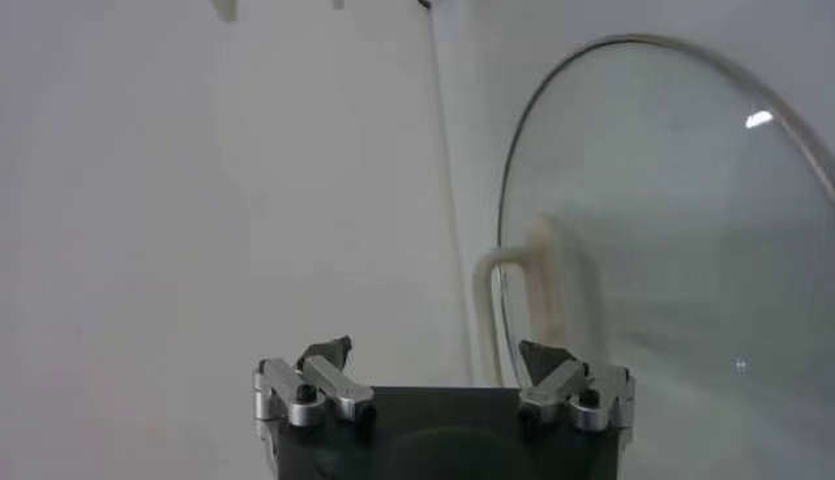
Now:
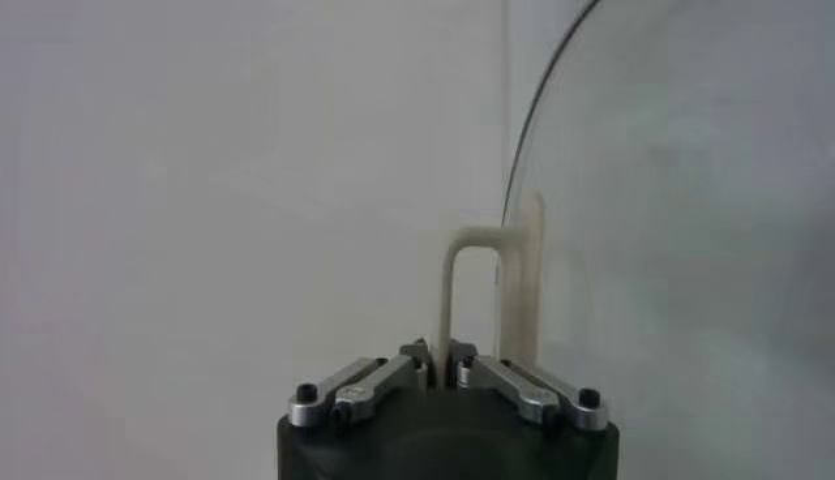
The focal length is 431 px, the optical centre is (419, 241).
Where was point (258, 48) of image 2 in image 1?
[199, 140]
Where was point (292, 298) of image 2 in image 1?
[249, 380]
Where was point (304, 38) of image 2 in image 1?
[243, 126]
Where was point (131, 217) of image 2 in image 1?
[77, 316]
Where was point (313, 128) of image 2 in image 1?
[258, 210]
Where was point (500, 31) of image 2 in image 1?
[429, 103]
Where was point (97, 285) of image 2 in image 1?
[42, 390]
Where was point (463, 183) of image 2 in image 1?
[410, 248]
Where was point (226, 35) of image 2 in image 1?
[166, 131]
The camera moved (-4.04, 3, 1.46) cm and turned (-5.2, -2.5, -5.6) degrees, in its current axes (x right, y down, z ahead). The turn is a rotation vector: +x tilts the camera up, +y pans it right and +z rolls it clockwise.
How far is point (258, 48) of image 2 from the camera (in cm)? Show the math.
In image 1: (199, 140)
Lens distortion: small
Without the rotation = (199, 140) rotated by (5.2, 2.5, 5.6) degrees = (229, 80)
Shift in y = 80 - 48 = 32 px
Pixels from centre = 80 - 241 = -161 px
Depth = (focal length · move down - pixels from centre · move ahead) / shift = (431 · 3 - (-161) · 1.46) / 32 = (1293 - (-235.06)) / 32 = 1528.06 / 32 = 47.8 cm
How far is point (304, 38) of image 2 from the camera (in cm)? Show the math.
In image 1: (243, 126)
Lens distortion: small
Without the rotation = (243, 126) rotated by (5.2, 2.5, 5.6) degrees = (274, 69)
Shift in y = 69 - 38 = 31 px
Pixels from centre = 69 - 241 = -172 px
Depth = (focal length · move down - pixels from centre · move ahead) / shift = (431 · 3 - (-172) · 1.46) / 31 = (1293 - (-251.12)) / 31 = 1544.12 / 31 = 49.8 cm
